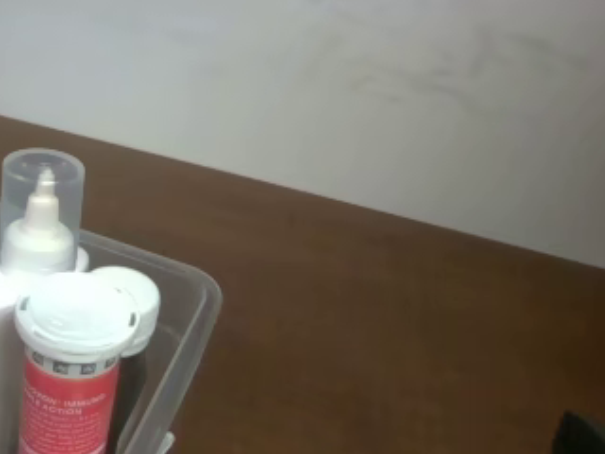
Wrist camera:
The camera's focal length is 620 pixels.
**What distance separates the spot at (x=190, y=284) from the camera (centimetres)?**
26.1 cm

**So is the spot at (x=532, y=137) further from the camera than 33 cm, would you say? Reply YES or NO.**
YES

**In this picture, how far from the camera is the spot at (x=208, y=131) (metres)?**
0.607 m

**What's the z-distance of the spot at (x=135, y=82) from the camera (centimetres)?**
58.5 cm

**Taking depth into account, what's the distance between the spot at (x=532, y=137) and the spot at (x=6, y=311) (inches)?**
20.5 in

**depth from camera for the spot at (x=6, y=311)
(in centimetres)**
21.2 cm

